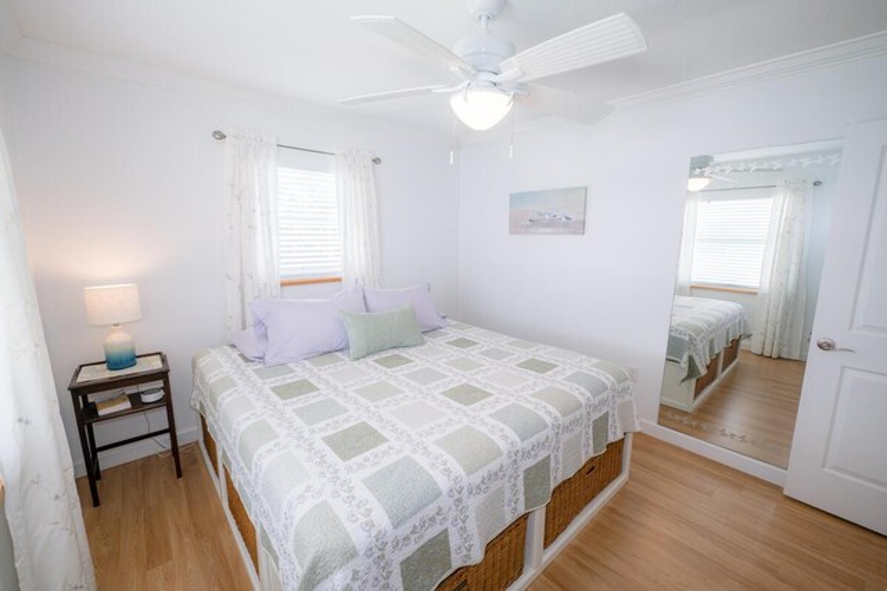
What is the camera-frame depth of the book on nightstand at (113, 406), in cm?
203.9
